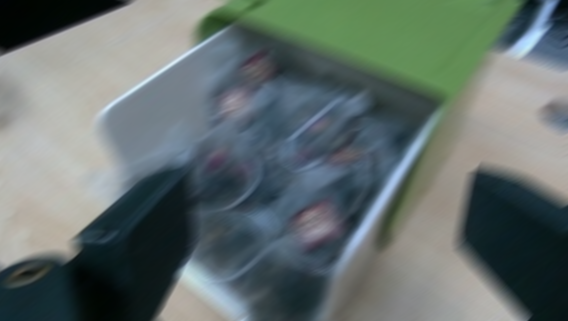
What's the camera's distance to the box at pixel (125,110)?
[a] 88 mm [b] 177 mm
b

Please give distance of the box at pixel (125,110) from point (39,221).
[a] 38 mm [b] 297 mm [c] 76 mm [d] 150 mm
d

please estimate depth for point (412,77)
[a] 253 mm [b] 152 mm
b

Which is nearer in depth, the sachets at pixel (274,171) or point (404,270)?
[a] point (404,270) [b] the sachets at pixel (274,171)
b

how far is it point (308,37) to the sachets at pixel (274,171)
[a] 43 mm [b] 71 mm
b

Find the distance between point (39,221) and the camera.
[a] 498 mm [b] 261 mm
b

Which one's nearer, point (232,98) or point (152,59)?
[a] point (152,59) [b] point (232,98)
b

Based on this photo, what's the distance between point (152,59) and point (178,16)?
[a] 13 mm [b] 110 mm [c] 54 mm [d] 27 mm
b

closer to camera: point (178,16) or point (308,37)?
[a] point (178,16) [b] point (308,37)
b

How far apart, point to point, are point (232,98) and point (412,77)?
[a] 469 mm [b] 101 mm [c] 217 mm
b

